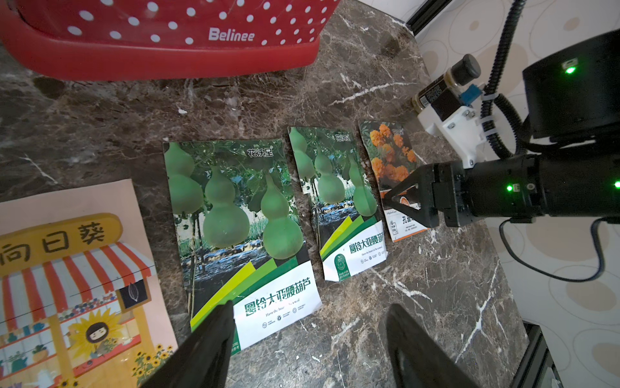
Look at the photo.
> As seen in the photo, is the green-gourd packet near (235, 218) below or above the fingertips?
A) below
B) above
B)
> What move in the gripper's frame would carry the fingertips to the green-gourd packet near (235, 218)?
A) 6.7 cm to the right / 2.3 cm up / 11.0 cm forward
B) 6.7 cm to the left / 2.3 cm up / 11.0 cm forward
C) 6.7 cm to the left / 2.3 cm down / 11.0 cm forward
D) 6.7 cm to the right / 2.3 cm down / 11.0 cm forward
C)
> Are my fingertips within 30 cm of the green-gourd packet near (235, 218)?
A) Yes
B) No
A)
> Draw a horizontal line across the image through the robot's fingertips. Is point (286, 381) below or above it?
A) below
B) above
A)
